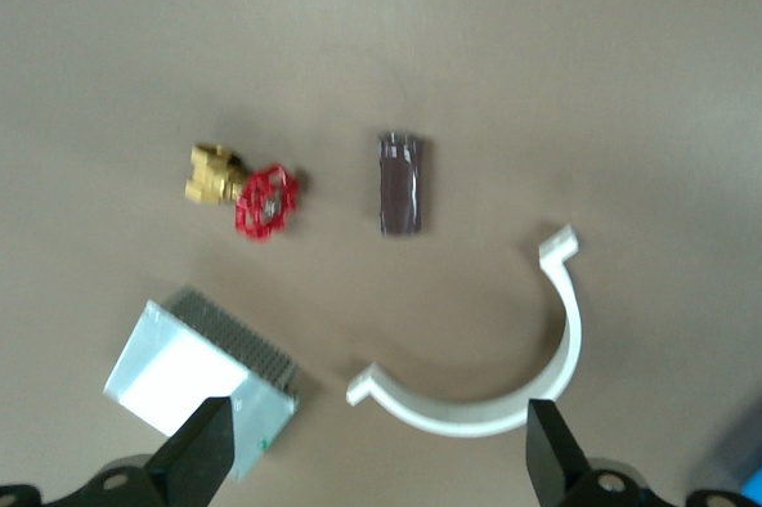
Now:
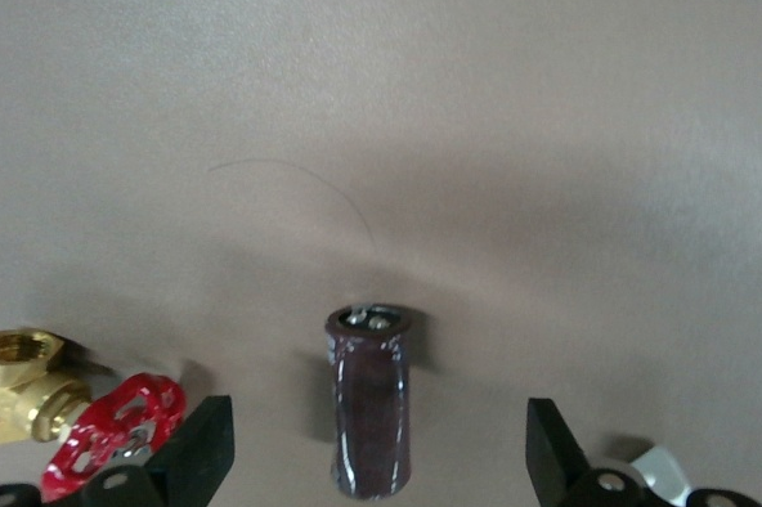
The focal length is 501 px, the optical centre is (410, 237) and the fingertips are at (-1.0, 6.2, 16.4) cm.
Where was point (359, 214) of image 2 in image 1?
[399, 82]
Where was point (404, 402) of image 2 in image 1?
[417, 185]
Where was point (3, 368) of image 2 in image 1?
[207, 157]
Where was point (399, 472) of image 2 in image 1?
[414, 223]
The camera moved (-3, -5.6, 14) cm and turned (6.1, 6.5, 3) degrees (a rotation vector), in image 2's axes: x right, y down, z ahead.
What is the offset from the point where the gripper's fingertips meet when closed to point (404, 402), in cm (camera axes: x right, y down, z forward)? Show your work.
In image 1: (417, 185)
Lens distortion: small
Corrected for the turn = (417, 185) rotated by (-6.1, -6.5, -3) degrees = (359, 240)
Shift in y = 240 - 402 = -162 px
Pixels from centre = 240 - 237 = 3 px
Depth = (focal length * move down - pixels from centre * move ahead) / shift = (501 * (-5.6) - 3 * 14) / (-162) = (-2805.6 - 42) / (-162) = -2847.6 / (-162) = 17.6 cm
Right of the camera = (x - centre x) * depth / focal length = (404 - 410) * 17.6 / 501 = -0.2 cm
Down from the camera = (y - centre y) * depth / focal length = (402 - 237) * 17.6 / 501 = 5.8 cm
From the fingertips = (right, down, depth) - fingertips = (-0.2, 5.8, 17.6) - (-1.0, 6.2, 16.4) = (0.8, -0.4, 1.2) cm
Is that point where the fingertips would close? maybe
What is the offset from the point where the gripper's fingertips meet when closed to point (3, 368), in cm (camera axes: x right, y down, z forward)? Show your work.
In image 1: (207, 157)
Lens distortion: small
Corrected for the turn = (207, 157) rotated by (-6.1, -6.5, -3) degrees = (137, 221)
Shift in y = 221 - 368 = -147 px
Pixels from centre = 221 - 237 = -16 px
Depth = (focal length * move down - pixels from centre * move ahead) / shift = (501 * (-5.6) - (-16) * 14) / (-147) = (-2805.6 - (-224)) / (-147) = -2581.6 / (-147) = 17.6 cm
Right of the camera ≈ -14.5 cm
Down from the camera ≈ 4.7 cm
From the fingertips = (right, down, depth) - fingertips = (-14.5, 4.7, 17.6) - (-1.0, 6.2, 16.4) = (-13.5, -1.5, 1.2) cm
Is that point where the fingertips would close? no
